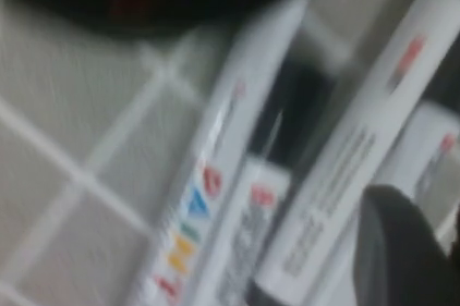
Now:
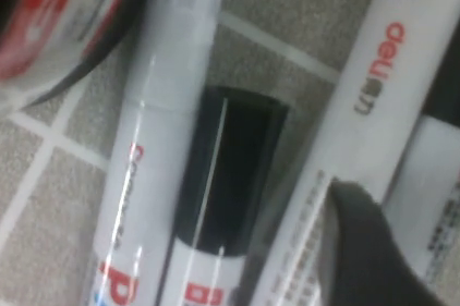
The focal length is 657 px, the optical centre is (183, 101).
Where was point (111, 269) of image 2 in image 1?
[207, 169]
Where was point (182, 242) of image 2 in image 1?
[252, 159]
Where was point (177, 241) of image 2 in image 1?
[248, 158]
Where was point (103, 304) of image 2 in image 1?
[197, 191]
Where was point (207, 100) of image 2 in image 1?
[288, 65]
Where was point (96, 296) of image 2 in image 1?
[192, 186]
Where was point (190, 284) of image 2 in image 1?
[254, 189]
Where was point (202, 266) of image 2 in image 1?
[263, 177]
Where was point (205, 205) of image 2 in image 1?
[275, 134]
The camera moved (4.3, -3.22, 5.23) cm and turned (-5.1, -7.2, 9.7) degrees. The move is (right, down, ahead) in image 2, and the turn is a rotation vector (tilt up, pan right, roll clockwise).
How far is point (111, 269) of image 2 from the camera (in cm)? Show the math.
Match in image 1: (207, 169)
Lens distortion: small
With the camera's turn undone = (207, 169) rotated by (5.1, 7.2, -9.7) degrees = (296, 99)
Shift in x = 296 - 111 = 185 px
Pixels from centre = 296 - 183 = 113 px
Depth = (focal length * move right - pixels from centre * move ahead) / shift = (657 * 4.3 - 113 * 5.23) / 185 = (2825.1 - 590.99) / 185 = 2234.11 / 185 = 12.1 cm
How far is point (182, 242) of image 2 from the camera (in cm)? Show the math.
Match in image 1: (252, 159)
Lens distortion: small
With the camera's turn undone = (252, 159) rotated by (5.1, 7.2, -9.7) degrees = (340, 81)
Shift in y = 81 - 242 = -161 px
Pixels from centre = 81 - 101 = -20 px
Depth = (focal length * move down - pixels from centre * move ahead) / shift = (657 * (-3.22) - (-20) * 5.23) / (-161) = (-2115.54 - (-104.6)) / (-161) = -2010.94 / (-161) = 12.5 cm
